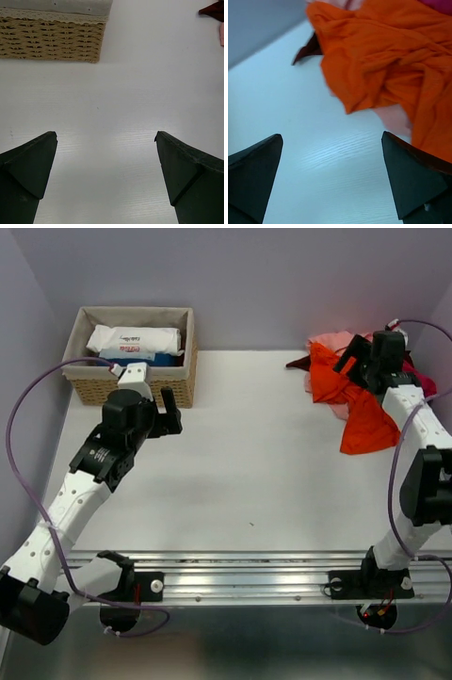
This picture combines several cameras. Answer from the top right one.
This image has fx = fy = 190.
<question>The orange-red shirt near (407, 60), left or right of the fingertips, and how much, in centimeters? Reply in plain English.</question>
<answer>Something like 9.2 centimeters right.</answer>
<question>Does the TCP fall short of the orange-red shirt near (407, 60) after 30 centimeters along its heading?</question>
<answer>no</answer>
